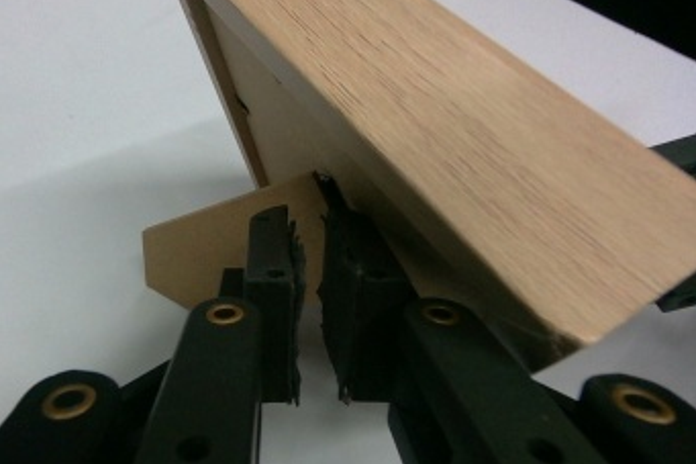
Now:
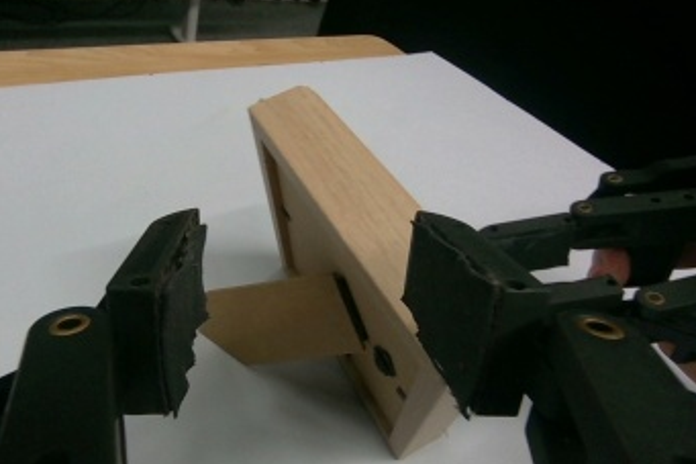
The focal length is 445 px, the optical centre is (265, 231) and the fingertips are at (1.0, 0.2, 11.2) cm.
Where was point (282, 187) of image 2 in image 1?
[231, 63]
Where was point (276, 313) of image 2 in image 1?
[233, 241]
